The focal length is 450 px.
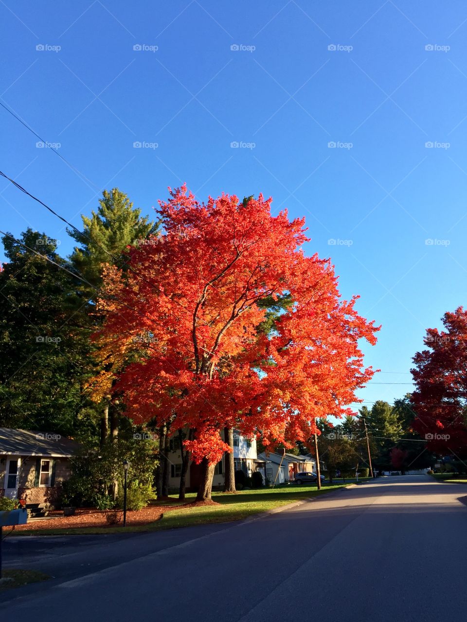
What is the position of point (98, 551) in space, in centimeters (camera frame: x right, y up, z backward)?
(-330, -590, -1112)

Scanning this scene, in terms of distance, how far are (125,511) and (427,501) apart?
41.9 ft

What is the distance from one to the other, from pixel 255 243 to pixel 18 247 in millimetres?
21452

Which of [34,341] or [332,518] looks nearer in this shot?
[332,518]

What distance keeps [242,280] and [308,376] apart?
525cm

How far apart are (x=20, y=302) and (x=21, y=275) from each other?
86.3 inches

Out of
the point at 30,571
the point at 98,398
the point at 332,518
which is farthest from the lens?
the point at 98,398

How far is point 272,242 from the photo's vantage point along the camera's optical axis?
19375mm

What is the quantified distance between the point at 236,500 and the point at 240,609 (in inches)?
853

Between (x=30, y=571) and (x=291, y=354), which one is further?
(x=291, y=354)

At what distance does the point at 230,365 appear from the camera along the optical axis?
24031 mm

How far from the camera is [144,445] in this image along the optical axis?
2475cm

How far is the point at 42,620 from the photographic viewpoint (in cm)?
560

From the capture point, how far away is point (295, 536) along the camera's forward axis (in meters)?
11.2

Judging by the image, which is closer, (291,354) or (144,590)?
(144,590)

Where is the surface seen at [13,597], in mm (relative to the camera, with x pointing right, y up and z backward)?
(-3360, -4377, -6922)

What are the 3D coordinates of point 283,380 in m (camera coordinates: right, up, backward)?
(2.00, -2.76, -18.03)

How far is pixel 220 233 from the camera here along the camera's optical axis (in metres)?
18.8

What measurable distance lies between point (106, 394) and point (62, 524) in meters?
9.71

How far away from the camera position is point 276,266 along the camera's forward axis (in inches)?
781

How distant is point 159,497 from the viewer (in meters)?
32.3

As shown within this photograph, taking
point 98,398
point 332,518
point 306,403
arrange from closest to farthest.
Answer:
point 332,518 < point 306,403 < point 98,398

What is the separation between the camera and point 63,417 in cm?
3238
